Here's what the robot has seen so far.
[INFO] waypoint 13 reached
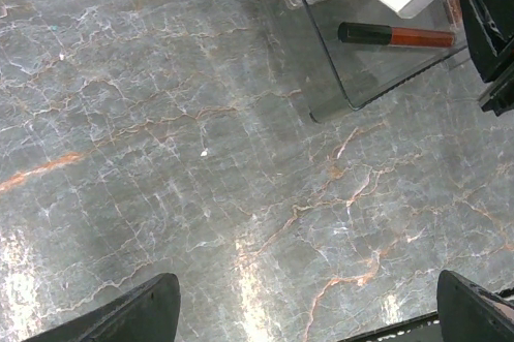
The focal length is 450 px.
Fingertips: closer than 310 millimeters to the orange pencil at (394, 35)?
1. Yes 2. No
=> 1.
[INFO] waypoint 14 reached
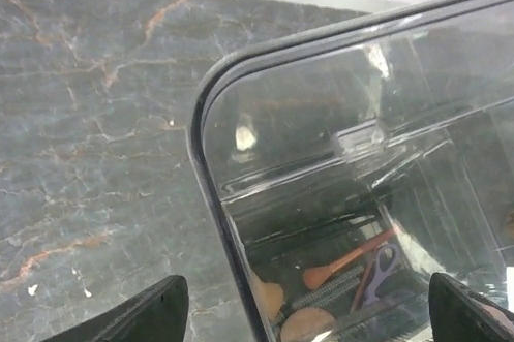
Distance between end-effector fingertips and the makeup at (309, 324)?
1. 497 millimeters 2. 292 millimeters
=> 2.
